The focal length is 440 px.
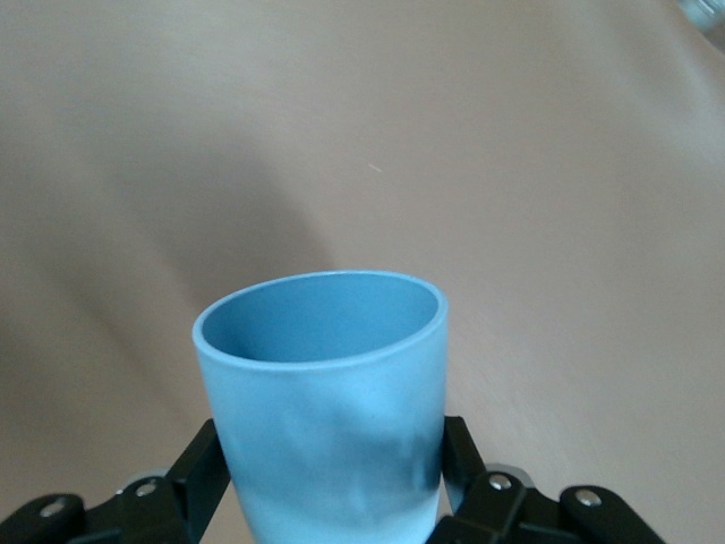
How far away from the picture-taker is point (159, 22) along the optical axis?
1.065 feet

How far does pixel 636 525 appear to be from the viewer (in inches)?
3.62

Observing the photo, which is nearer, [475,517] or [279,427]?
[475,517]

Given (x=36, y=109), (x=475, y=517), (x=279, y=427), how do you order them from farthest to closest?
(x=36, y=109) → (x=279, y=427) → (x=475, y=517)

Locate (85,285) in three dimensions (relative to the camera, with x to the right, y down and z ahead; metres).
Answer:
(-0.209, 0.008, 0.324)

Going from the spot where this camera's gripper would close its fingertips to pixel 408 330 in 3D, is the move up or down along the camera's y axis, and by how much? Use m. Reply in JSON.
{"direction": "up", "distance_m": 0.038}

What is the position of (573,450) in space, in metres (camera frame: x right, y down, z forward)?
(0.158, 0.134, 0.331)

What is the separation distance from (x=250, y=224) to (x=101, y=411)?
0.590ft

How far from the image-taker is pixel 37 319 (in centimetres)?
32.4

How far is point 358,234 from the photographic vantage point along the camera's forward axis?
32.7 centimetres

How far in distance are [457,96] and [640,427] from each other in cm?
28.7

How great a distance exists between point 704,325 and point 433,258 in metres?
0.21

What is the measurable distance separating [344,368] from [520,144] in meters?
0.28

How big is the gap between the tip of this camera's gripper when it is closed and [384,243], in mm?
185

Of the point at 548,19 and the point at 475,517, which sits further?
the point at 548,19

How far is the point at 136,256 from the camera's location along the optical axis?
1.064 ft

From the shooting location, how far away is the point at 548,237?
32.9 centimetres

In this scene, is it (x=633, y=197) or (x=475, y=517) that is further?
(x=633, y=197)

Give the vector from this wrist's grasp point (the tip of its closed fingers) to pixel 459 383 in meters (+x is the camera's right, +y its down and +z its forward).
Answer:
(0.081, 0.023, 0.165)

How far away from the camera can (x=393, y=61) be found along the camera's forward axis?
1.070 ft

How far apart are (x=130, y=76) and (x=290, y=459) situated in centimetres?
32.4

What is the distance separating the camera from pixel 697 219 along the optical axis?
1.083 feet

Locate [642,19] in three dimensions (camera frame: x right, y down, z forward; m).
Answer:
(0.210, -0.192, 0.328)

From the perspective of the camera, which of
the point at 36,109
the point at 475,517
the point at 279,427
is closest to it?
the point at 475,517

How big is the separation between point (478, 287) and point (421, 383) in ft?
0.70

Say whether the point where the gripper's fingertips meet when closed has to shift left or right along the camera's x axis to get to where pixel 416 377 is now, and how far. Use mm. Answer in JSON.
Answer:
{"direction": "right", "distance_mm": 25}

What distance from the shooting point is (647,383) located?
33.1cm
